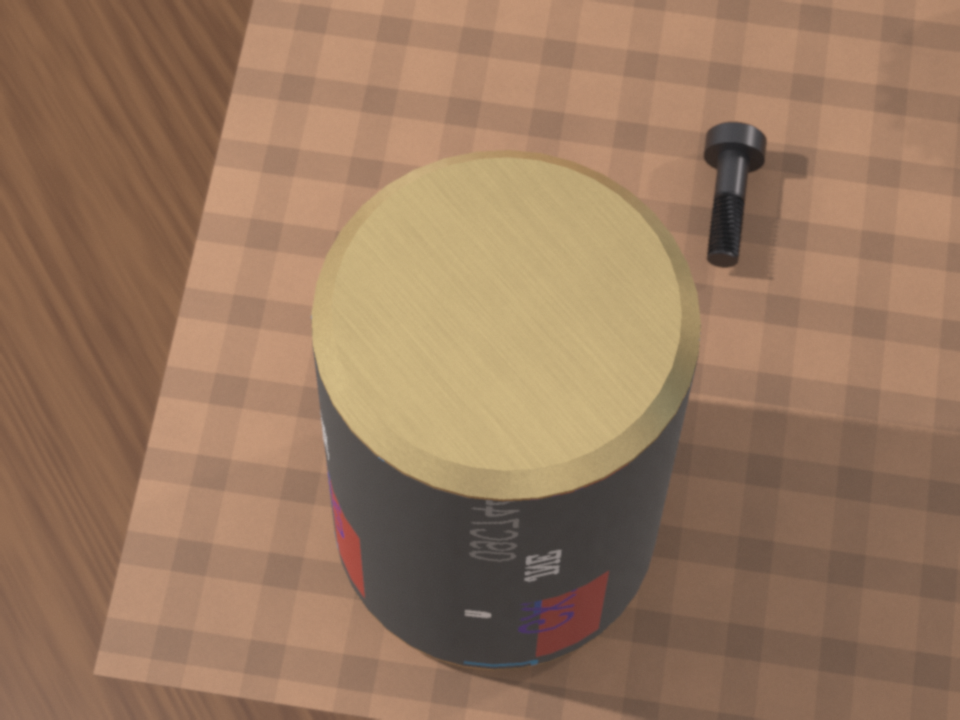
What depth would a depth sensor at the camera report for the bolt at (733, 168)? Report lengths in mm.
566

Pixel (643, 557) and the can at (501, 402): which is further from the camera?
pixel (643, 557)

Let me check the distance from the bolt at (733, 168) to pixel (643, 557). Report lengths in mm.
112

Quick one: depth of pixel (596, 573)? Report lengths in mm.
478

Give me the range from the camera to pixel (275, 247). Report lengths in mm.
568

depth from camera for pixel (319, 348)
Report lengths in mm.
438

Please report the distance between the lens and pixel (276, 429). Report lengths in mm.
547

